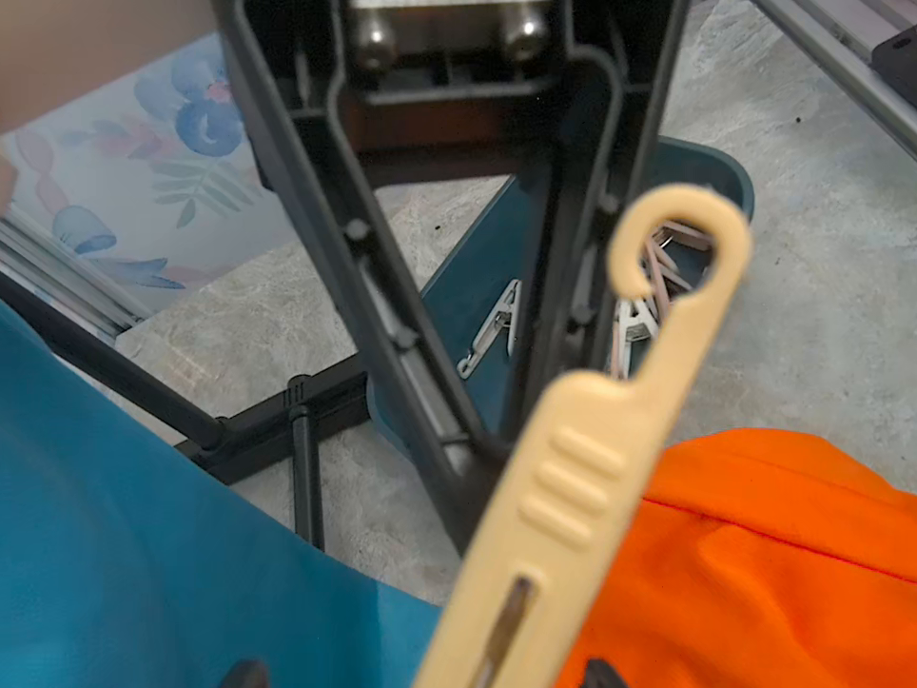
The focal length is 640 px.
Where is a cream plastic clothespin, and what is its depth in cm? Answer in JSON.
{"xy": [567, 494], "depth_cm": 6.8}
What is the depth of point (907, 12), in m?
0.446
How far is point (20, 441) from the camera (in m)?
0.177
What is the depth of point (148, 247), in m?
0.732
